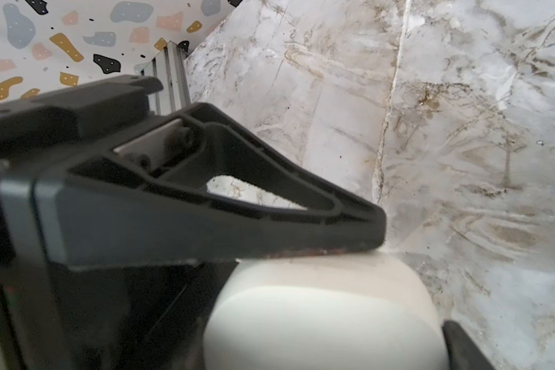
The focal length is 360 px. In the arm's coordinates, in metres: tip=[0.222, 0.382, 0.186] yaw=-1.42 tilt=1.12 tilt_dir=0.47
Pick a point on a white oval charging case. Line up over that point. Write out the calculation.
White oval charging case: at (326, 348)
Spot straight below the gripper: (321, 342)
Offset right in the image ≈ 0.008 m
Offset up in the image ≈ -0.002 m
Image right, in the arm's axes = (cos(yaw), sin(yaw)) = (cos(-1.42), sin(-1.42)) = (0.150, -0.989)
Image up, in the arm's axes = (-sin(yaw), cos(yaw)) = (0.989, 0.150)
Move = offset right · image right + offset up · image up = 0.008 · (0.150, -0.989) + (-0.002) · (0.989, 0.150) = (-0.001, -0.008) m
Goal = tip + move = (0.222, 0.382) + (-0.001, -0.008) = (0.221, 0.374) m
Distance to move = √((-0.001)² + (-0.008)²) = 0.008 m
Lined up already (within 0.02 m)? 0.008 < 0.02, so yes
